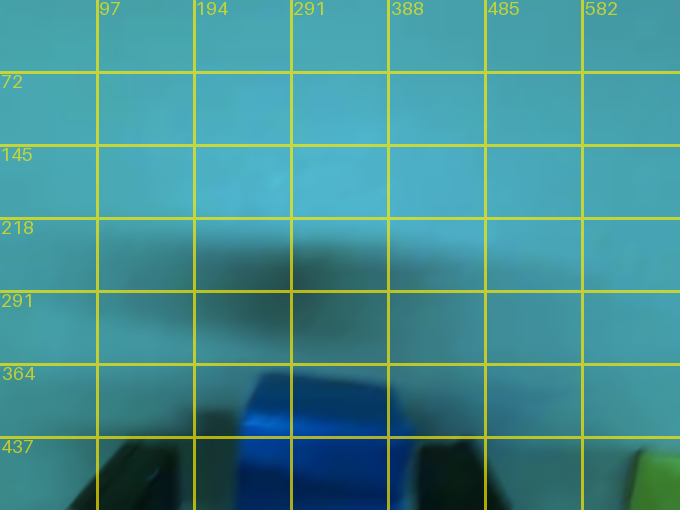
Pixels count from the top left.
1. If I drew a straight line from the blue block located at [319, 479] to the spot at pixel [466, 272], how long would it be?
90 millimetres
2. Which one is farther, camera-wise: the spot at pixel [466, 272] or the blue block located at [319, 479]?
The spot at pixel [466, 272]
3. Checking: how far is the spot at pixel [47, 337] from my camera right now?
197 millimetres
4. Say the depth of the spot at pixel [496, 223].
202 millimetres
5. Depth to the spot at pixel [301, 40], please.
196 millimetres
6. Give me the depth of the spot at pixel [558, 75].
201 millimetres
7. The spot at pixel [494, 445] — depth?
206 millimetres
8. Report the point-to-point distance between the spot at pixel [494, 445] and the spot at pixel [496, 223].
82 millimetres
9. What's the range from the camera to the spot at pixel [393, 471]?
156 millimetres
